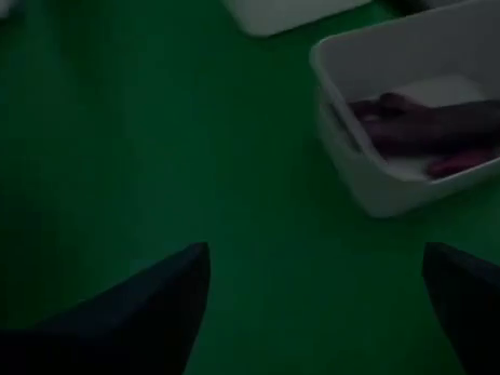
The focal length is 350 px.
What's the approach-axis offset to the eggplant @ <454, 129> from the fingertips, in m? 0.198 m
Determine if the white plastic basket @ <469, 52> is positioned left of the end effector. no
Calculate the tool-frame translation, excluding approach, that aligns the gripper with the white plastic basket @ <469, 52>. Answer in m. right by 0.168 m and up by 0.068 m
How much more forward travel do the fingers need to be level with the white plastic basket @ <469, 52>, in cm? 27.6 cm
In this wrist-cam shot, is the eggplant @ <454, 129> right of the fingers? yes
